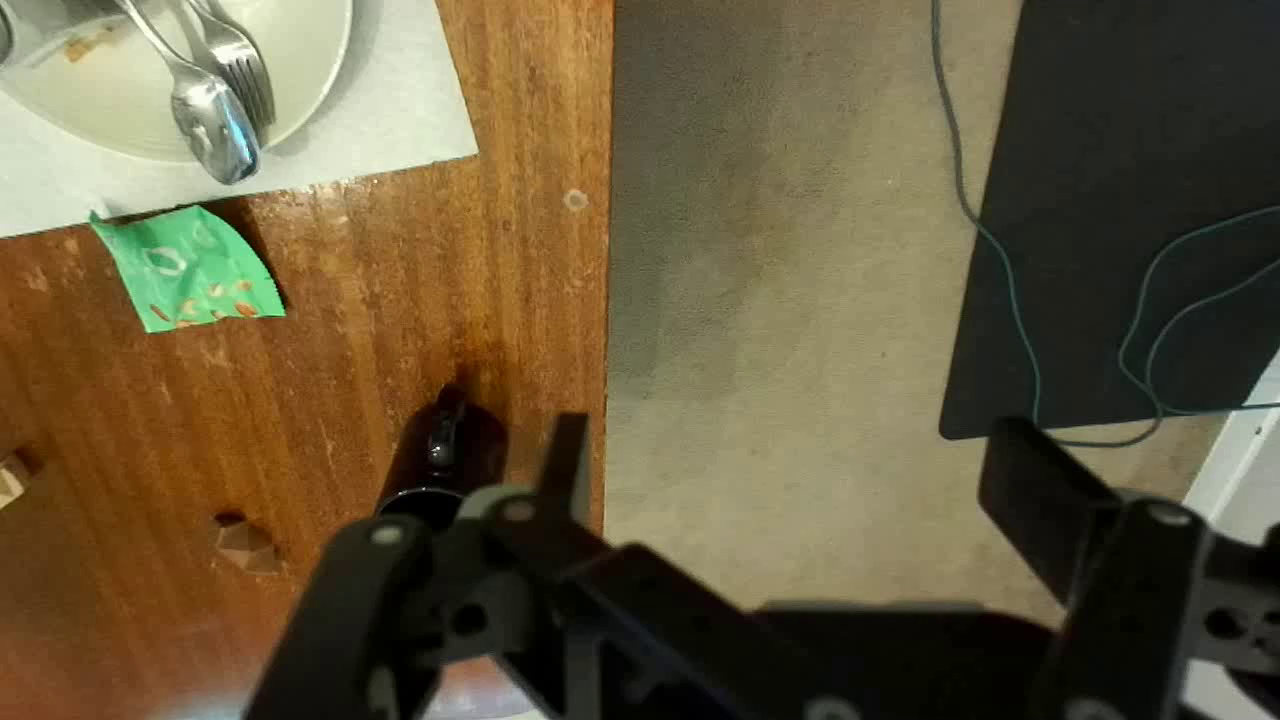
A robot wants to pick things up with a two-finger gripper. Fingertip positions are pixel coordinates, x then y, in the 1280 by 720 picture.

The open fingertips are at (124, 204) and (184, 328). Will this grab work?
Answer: Yes

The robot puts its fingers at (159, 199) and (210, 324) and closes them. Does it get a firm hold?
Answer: Yes

